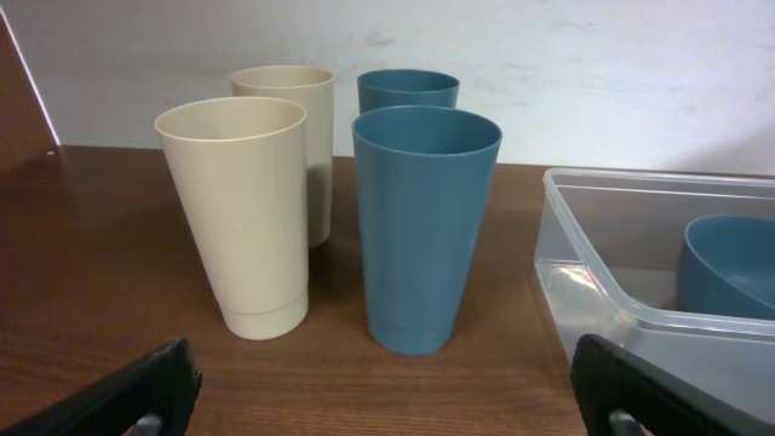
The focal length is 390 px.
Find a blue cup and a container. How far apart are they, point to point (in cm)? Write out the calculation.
Blue cup: at (415, 228), depth ≈ 22.8 cm
Container: at (620, 213), depth ≈ 36.4 cm
Gap in the image plane ≈ 20.1 cm
Depth gap = 36.4 − 22.8 = 13.6 cm
Distance = √(gap in the image plane² + depth gap²) = √(20.1² + 13.6²) = 24.3 cm
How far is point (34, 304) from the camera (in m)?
0.33
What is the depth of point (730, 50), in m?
0.53
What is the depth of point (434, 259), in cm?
24.2
